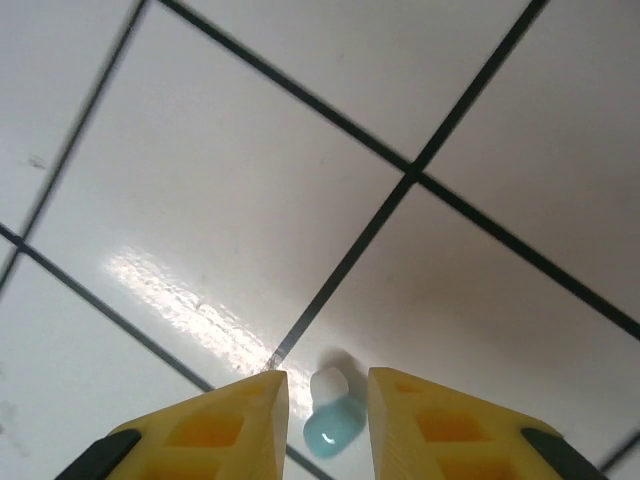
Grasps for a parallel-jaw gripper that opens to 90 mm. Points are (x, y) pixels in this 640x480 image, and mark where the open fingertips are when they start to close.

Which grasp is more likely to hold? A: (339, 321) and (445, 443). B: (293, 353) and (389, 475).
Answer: B

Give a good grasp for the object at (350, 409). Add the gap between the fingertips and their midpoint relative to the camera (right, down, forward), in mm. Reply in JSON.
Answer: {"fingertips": [[279, 402], [394, 434]], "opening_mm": 39, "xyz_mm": [5, 57, 128]}

